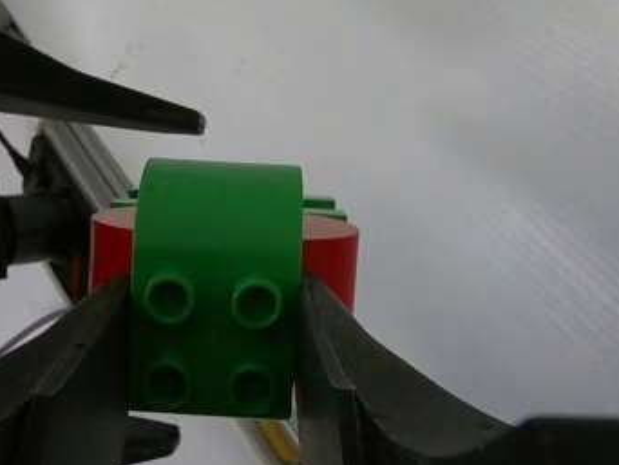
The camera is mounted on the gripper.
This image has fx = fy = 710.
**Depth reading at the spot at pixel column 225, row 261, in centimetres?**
approx. 13.0 cm

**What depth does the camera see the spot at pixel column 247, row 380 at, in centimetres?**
approx. 13.3 cm

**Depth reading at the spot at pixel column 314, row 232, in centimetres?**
approx. 15.7 cm

